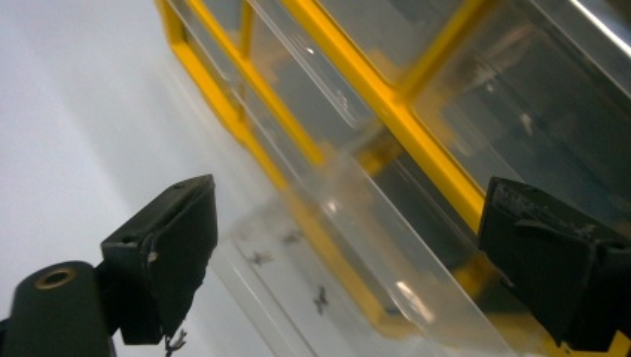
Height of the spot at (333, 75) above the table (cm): 19.9
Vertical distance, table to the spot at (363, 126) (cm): 19.3
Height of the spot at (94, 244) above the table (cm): 0.0
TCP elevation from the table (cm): 22.7
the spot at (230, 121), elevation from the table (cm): 2.3
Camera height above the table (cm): 32.9
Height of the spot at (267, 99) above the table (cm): 11.5
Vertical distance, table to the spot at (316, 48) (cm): 20.1
